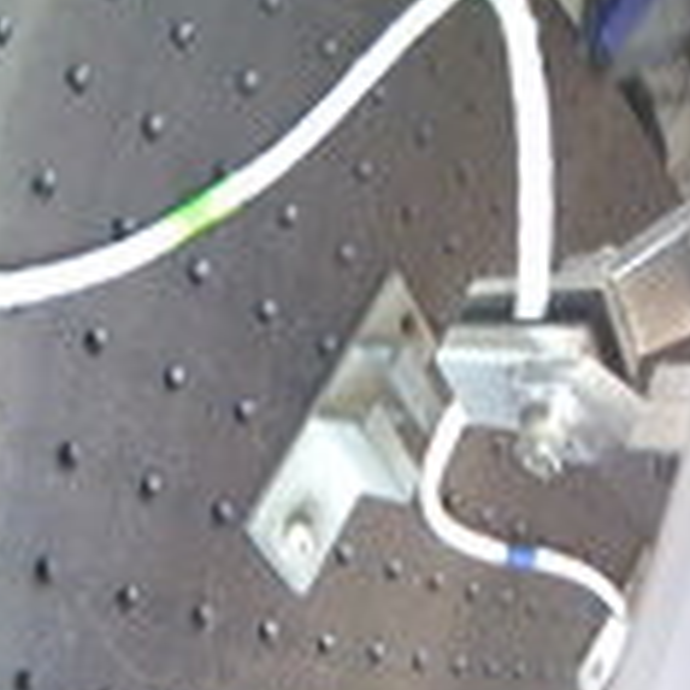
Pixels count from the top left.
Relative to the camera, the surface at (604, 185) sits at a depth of 32.6 centimeters.
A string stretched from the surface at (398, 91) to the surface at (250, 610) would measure 14.8 centimeters.
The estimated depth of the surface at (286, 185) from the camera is 19.5 centimeters.
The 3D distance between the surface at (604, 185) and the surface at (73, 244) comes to 28.2 centimeters.
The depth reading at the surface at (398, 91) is 22.6 centimeters.
